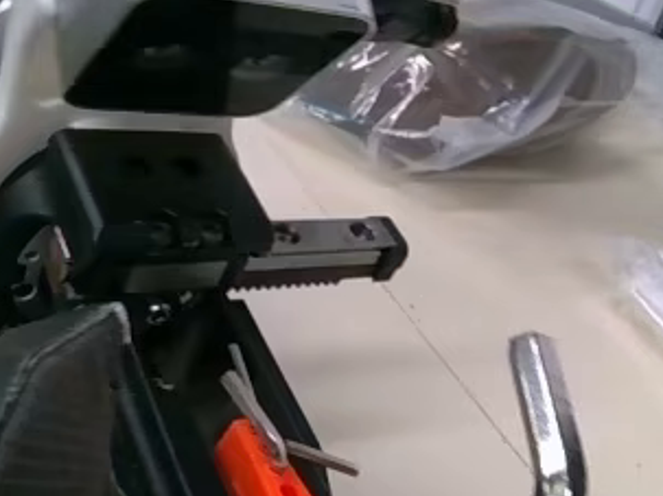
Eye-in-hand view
The camera sees the spot at pixel <215, 5> at a depth of 12.2 centimetres.
Given the spot at pixel <392, 64> and the spot at pixel <384, 254>, the farther one from the lens is the spot at pixel <392, 64>.
The spot at pixel <235, 368> and the spot at pixel <392, 64> sit about 36.1 centimetres from each other.
